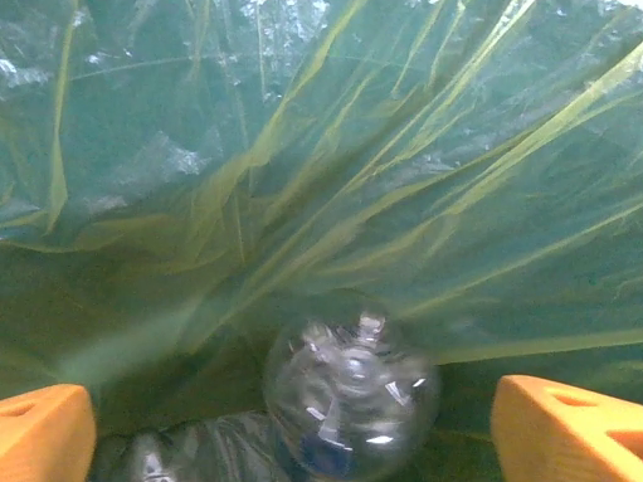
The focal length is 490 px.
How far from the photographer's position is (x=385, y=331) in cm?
13.0

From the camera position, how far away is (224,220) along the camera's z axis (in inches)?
4.55

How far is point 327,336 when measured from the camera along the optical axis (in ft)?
0.415

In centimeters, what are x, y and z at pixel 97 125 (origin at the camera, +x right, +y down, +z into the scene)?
(-4.2, -2.2, 8.9)

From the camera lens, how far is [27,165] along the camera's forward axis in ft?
0.282

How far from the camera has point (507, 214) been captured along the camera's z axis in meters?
0.121

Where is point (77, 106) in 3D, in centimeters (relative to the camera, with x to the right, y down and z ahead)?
(-4.4, -2.4, 8.4)

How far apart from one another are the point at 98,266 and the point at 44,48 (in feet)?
0.189

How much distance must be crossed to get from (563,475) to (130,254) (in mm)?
98

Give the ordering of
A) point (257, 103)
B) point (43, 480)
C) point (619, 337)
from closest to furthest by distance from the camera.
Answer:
point (43, 480) → point (257, 103) → point (619, 337)

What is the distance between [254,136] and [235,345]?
68 millimetres

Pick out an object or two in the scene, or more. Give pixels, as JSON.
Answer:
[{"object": "clear crumpled bottle", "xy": [351, 402]}]

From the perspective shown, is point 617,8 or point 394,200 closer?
point 617,8

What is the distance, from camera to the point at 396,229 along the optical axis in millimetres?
118

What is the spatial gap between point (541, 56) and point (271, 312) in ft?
0.291

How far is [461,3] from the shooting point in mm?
88

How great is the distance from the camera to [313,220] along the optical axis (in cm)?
11.8

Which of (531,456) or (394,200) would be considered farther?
(394,200)
